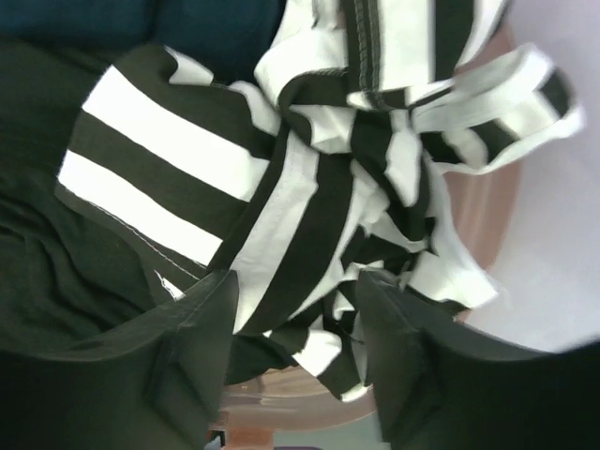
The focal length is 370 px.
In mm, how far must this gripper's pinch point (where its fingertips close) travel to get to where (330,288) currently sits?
32

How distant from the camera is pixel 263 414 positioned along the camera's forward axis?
0.284 meters

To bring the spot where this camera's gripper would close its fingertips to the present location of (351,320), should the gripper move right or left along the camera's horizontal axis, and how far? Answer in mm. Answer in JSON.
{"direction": "right", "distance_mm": 30}

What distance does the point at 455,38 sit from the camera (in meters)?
0.135

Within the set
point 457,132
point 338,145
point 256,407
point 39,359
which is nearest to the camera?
point 39,359

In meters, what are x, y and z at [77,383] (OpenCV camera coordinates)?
(-0.028, 0.020, 0.046)

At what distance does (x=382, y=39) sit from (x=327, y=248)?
0.280ft

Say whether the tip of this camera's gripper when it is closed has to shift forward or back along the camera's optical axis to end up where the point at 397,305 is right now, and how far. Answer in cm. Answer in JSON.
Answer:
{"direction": "back", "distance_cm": 5.0}

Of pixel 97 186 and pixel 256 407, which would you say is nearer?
pixel 97 186

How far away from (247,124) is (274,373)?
0.727 ft

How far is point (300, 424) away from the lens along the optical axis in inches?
11.13

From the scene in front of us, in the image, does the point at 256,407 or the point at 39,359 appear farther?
the point at 256,407

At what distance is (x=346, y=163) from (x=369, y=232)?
1.45 inches

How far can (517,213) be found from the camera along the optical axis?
0.711 feet

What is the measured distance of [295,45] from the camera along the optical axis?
0.146m

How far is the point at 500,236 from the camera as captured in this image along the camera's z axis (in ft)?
0.706

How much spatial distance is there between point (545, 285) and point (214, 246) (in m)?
0.210

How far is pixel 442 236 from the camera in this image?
0.170 m

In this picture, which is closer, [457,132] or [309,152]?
[309,152]

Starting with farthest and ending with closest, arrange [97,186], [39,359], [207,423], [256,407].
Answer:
[256,407] → [97,186] → [207,423] → [39,359]

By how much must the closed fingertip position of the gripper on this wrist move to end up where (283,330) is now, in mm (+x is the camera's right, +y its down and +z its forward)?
(-4, 34, 34)

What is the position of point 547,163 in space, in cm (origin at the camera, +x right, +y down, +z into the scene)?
(13.9, -3.3, 20.3)

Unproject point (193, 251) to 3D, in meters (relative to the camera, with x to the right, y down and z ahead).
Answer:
(-0.043, 0.011, 0.151)

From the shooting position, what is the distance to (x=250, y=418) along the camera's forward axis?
281 millimetres

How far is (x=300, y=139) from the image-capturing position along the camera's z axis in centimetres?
16.2

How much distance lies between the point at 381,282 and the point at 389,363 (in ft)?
0.090

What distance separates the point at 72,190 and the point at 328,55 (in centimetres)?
11.8
